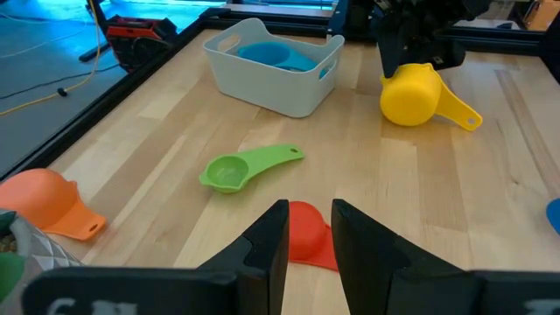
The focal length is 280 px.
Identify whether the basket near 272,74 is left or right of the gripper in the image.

left

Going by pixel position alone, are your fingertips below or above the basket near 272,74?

below

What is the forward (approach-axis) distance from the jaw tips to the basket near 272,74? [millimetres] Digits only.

308

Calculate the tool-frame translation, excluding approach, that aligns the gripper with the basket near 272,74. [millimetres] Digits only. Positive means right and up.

-25, 33

